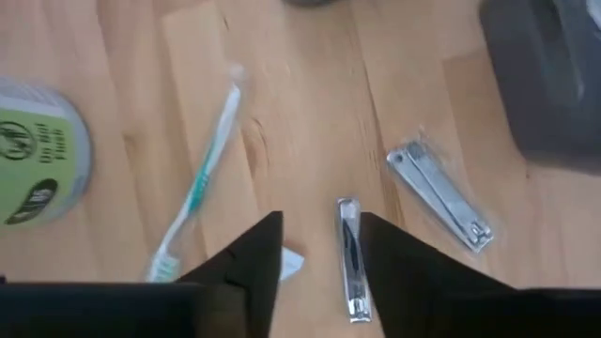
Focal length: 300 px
In the camera image, does the white-green toothbrush at (202, 183) fail to be on the gripper's right? -> yes
Approaching the silvery nail clipper at (349, 261) to sweep it over to the white-green toothbrush at (202, 183): come at it from the left or right, in camera terms? -> right
